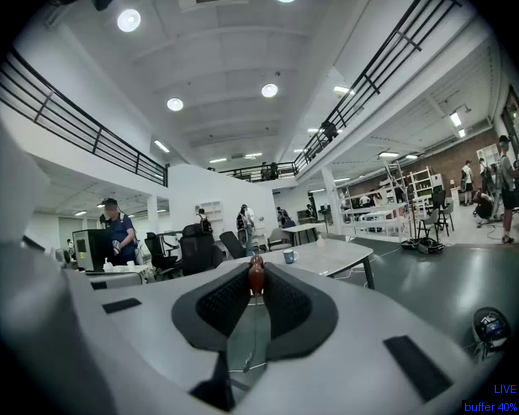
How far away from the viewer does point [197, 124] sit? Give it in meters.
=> 5.26
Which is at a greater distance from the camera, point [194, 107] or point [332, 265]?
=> point [194, 107]
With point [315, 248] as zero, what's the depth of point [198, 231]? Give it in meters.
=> 0.47
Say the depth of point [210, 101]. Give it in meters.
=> 4.21
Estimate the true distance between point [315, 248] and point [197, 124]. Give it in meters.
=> 7.11
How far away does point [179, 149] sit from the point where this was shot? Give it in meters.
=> 5.84
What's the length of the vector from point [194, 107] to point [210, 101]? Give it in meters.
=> 0.78
